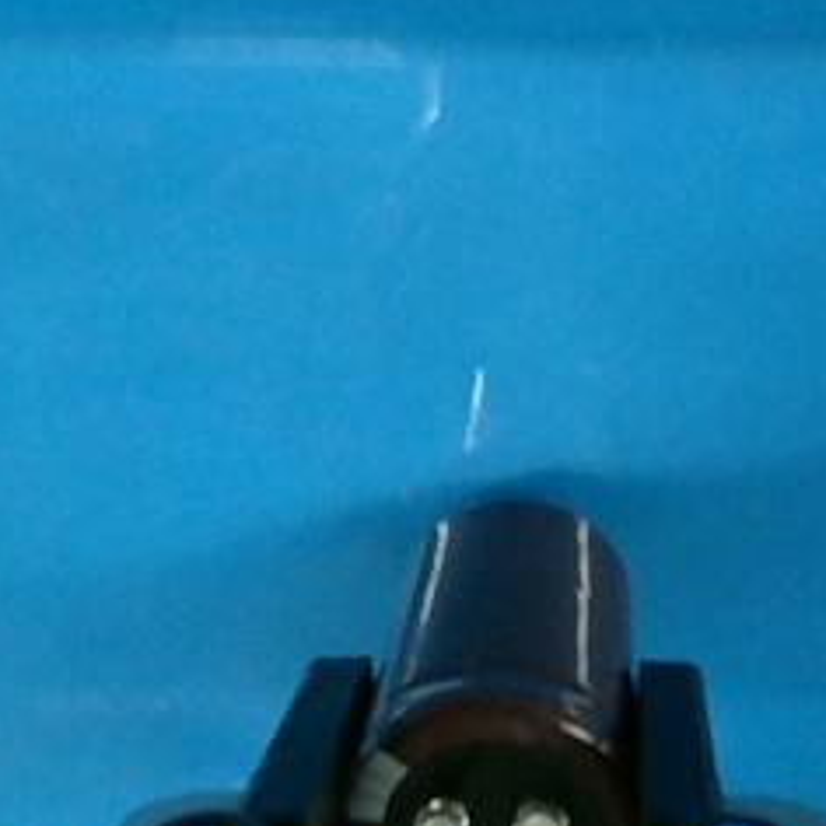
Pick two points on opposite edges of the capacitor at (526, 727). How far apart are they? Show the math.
True size ≈ 2.6 cm
Endpoints: (387, 685), (632, 759)
Apparent size = sqrt((632 - 387)^2 + (759 - 685)^2) = 256 px
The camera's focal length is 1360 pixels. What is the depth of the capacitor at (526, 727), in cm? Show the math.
Depth = focal length * true size / apparent size = 1360 * 2.6 / 256 = 13.8 cm
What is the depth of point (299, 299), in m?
0.176
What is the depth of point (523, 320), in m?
0.177
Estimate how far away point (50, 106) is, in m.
0.169
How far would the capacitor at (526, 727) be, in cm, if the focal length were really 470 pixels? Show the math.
Depth = focal length * true size / apparent size = 470 * 2.6 / 256 = 4.8 cm
